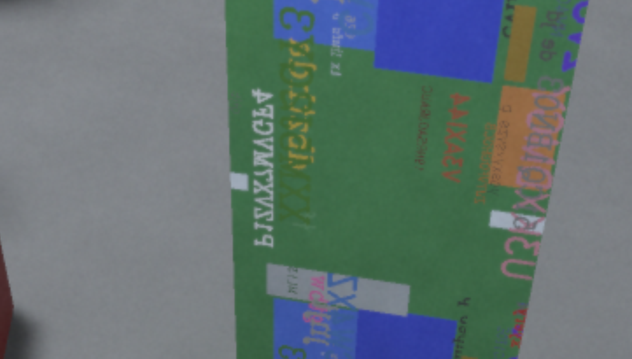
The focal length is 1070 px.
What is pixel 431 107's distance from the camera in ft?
0.92

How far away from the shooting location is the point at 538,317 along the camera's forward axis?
40.9 cm

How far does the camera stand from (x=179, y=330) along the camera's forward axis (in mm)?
399

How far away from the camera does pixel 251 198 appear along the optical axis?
1.017ft

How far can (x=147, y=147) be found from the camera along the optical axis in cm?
49.2

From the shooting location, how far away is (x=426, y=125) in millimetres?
283

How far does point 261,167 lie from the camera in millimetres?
302

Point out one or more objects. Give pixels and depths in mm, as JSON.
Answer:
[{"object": "box", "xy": [396, 128], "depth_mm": 285}]

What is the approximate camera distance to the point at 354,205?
30.4 cm
